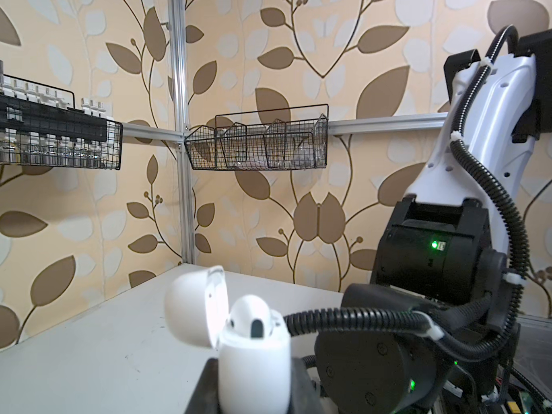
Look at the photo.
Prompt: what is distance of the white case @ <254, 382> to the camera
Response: Approx. 6.4 cm

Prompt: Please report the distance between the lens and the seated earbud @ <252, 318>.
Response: Approx. 7.3 cm

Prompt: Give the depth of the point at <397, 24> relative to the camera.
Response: Approx. 66.9 cm

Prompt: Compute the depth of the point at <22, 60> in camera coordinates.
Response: Approx. 50.1 cm

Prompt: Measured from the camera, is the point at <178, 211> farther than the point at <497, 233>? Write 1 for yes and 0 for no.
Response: 1

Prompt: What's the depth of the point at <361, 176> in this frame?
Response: Approx. 73.6 cm

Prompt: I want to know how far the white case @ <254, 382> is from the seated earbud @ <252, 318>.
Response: Approx. 1.5 cm

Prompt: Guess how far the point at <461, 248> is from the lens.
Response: Approx. 21.2 cm

